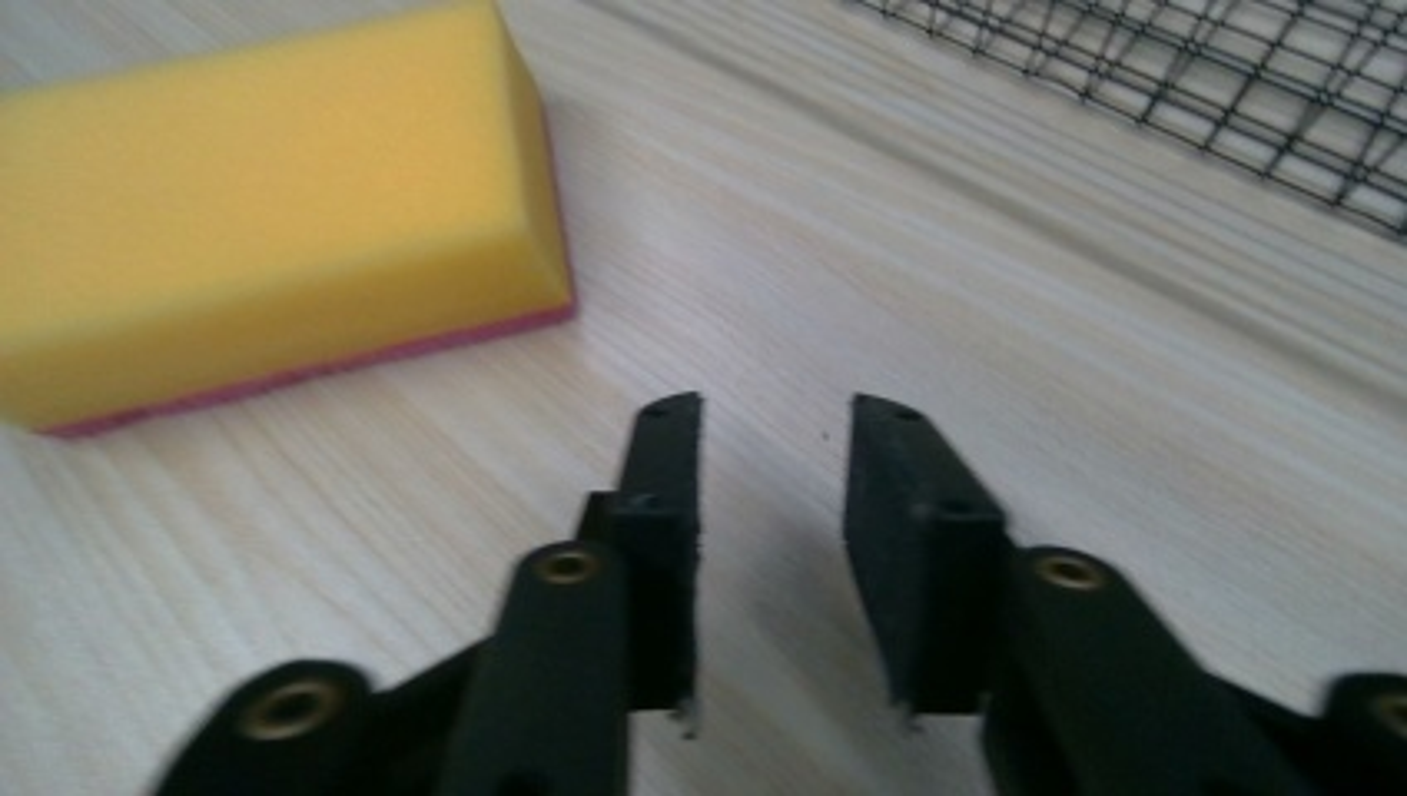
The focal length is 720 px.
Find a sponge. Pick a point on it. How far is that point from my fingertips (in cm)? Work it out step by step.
Where the fingertips would meet: at (759, 439), depth: about 11.2 cm
Sponge: at (280, 200), depth: about 13.2 cm
Ahead = object depth - fingertip depth = 13.2 - 11.2 = 2.0 cm
Right of the fingertips: about -8.6 cm
Down from the fingertips: about -4.3 cm
Total distance = sqrt(ahead^2 + right^2 + down^2) = sqrt(2.0^2 + (-8.6)^2 + (-4.3)^2) = 9.8 cm
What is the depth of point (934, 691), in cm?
7.5
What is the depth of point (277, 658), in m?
0.125
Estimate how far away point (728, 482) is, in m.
0.131
